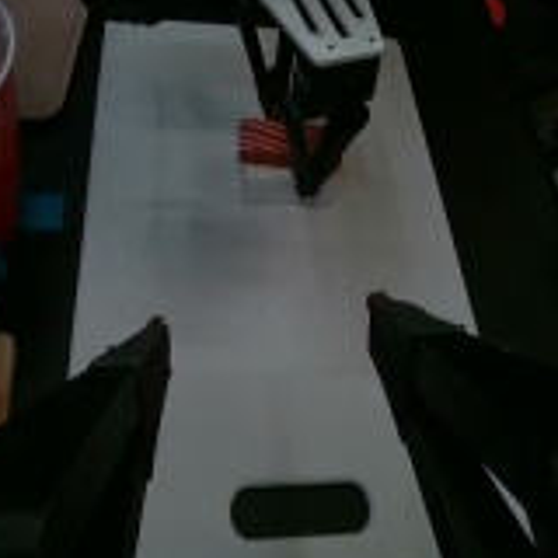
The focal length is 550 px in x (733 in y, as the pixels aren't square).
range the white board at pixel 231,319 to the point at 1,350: 0.14 m.
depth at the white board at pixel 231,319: 0.36 m.
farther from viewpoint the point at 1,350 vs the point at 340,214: The point at 340,214.
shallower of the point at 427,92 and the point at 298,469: The point at 298,469.
